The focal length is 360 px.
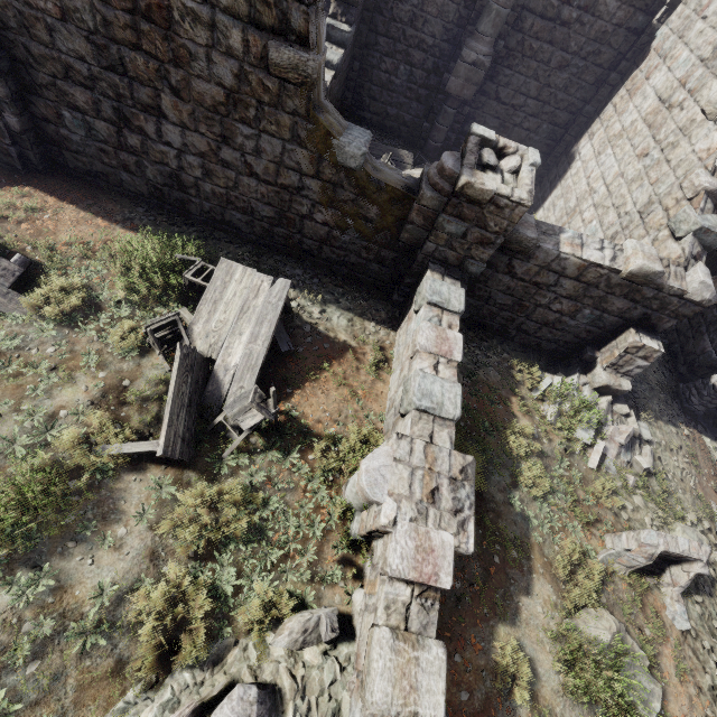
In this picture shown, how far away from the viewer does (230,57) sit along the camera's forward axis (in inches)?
220

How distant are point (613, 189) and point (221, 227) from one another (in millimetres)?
10699

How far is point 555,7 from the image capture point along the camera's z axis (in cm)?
1092

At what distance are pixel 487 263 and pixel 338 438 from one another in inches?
191

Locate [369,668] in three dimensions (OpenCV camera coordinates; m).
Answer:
(0.12, 3.36, 3.89)

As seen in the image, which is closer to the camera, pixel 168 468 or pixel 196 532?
pixel 196 532

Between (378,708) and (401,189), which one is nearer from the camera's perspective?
(378,708)

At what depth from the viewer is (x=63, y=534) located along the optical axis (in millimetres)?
4492

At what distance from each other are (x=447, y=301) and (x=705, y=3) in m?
11.0

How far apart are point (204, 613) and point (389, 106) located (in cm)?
1633

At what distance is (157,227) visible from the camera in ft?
25.8

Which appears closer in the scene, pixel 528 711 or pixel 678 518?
pixel 528 711

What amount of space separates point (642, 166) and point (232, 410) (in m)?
11.7

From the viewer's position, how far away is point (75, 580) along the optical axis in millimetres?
4289

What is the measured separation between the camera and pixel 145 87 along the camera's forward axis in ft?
20.3

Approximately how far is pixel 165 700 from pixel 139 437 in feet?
10.4

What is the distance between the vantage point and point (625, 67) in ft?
37.6

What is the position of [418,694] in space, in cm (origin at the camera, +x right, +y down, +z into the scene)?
(62, 347, 371)

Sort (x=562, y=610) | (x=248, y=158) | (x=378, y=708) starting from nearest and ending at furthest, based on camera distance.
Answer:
(x=378, y=708) < (x=562, y=610) < (x=248, y=158)

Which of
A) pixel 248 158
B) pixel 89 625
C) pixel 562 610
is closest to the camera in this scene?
pixel 89 625

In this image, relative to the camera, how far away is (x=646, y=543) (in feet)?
20.5

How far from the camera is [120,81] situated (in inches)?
243

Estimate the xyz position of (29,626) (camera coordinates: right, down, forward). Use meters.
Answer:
(-3.63, 2.96, 3.96)
